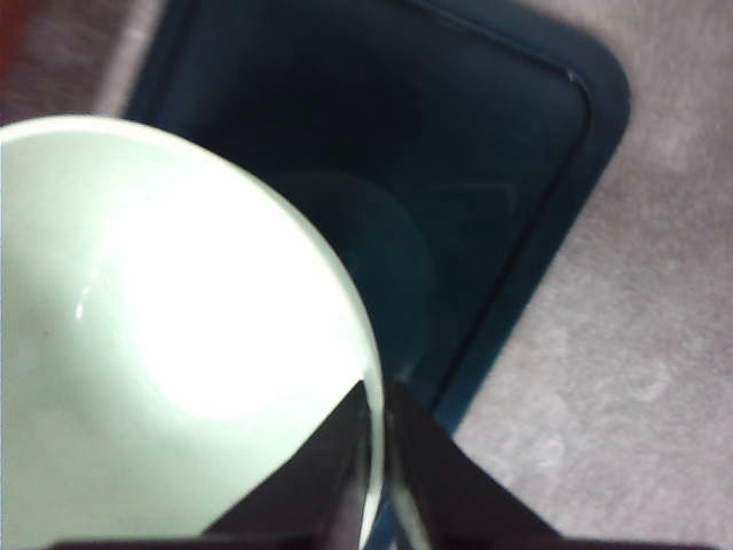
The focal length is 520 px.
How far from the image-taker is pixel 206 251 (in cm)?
14.9

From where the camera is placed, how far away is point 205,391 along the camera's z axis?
0.163m

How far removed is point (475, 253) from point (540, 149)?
0.130ft

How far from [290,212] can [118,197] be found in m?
0.060

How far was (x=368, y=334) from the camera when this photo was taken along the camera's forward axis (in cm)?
10.6

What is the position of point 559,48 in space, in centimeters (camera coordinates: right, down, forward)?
(5.7, -6.9, 16.1)

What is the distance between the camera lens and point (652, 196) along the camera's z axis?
16.9cm

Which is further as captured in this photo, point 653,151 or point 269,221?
point 653,151

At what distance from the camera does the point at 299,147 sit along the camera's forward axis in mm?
184

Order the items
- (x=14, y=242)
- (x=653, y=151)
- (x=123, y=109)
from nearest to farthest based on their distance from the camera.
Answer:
(x=14, y=242), (x=653, y=151), (x=123, y=109)

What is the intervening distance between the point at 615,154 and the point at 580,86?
25 mm

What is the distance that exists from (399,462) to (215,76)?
0.501ft

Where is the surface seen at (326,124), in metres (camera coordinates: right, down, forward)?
(-0.017, -0.052, 0.181)

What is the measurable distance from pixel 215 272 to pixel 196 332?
2.2 centimetres

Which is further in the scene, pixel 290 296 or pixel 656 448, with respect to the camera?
pixel 656 448

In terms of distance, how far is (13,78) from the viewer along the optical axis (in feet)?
0.665

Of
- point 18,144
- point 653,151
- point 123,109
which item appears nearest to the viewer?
point 18,144

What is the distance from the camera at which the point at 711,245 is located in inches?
6.61

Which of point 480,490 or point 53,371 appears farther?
point 53,371

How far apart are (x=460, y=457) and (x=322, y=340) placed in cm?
6.6

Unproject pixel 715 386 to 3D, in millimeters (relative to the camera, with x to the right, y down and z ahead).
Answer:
(113, 38, 173)

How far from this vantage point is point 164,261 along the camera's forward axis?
0.152 metres

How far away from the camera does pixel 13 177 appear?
121mm
